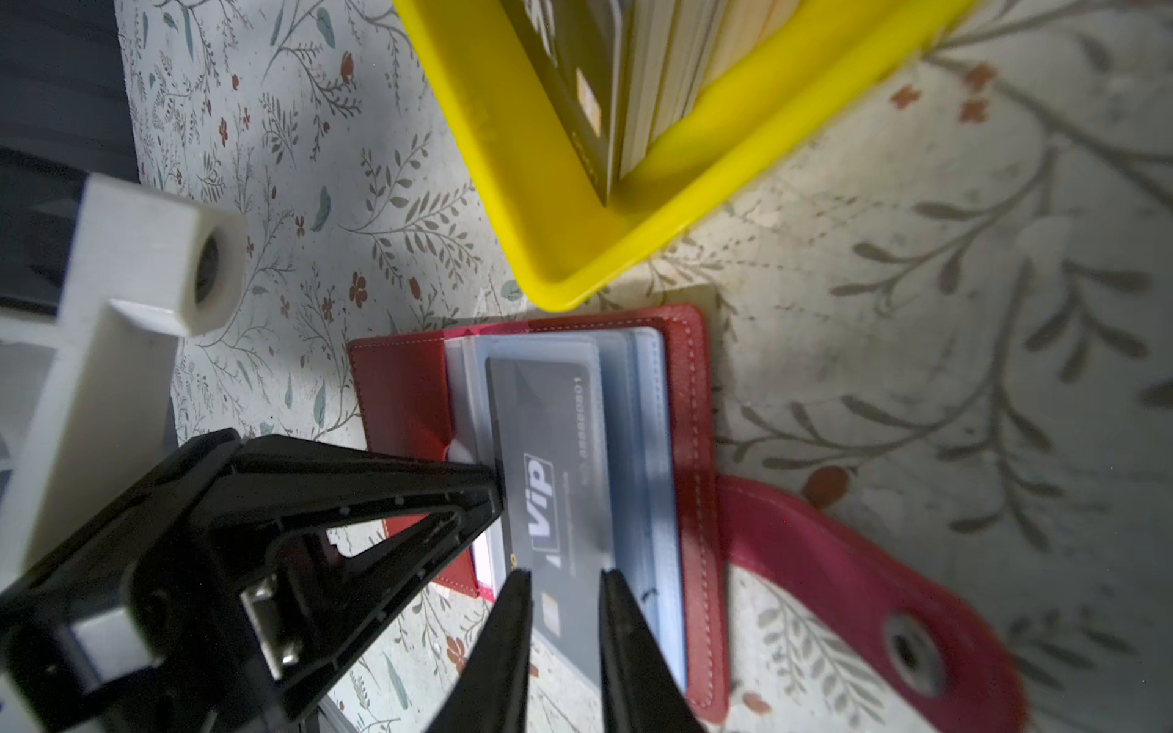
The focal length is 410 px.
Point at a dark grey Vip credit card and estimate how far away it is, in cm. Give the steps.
Location: (544, 395)
Edges: (542, 361), (567, 660)
Size in pixels = √((567 − 542)² + (660 − 361)²) = 300 px
Real size ≈ 8.5 cm
Distance from the camera = focal length × real size ÷ size in pixels = 410 × 8.5 ÷ 300 = 11.6 cm
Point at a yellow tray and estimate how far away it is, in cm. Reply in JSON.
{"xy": [572, 240], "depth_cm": 9.3}
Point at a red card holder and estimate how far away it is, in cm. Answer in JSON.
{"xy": [401, 375], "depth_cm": 17.4}
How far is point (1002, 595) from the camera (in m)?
0.077
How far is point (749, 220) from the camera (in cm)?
9.4
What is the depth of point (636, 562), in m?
0.110
